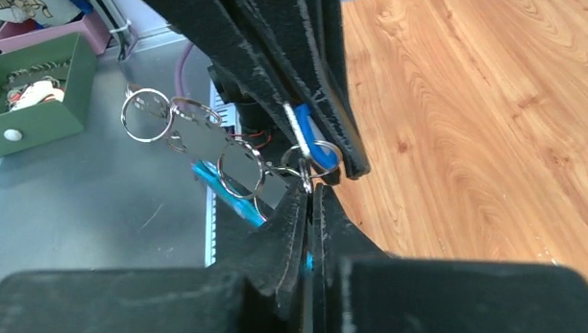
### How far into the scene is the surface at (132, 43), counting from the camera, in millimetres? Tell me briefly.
Looking through the camera, the surface at (132, 43) is about 760 millimeters away.

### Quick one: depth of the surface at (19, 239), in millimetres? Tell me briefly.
In camera coordinates, the surface at (19, 239) has a depth of 542 millimeters.

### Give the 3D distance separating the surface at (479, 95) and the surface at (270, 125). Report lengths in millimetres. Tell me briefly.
Between the surface at (479, 95) and the surface at (270, 125), the distance is 273 millimeters.

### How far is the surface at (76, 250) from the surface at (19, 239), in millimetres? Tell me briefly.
Taking depth into account, the surface at (76, 250) and the surface at (19, 239) are 94 millimeters apart.

